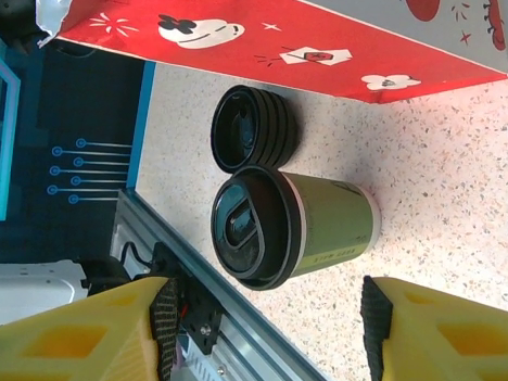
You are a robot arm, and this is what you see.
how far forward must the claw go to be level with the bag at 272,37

about 139 mm

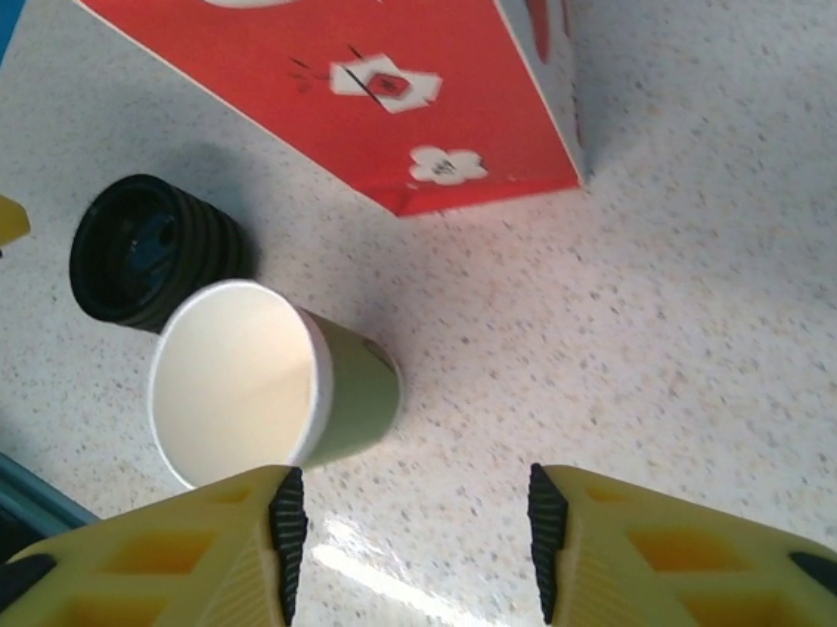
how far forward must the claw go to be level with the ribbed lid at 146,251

about 258 mm

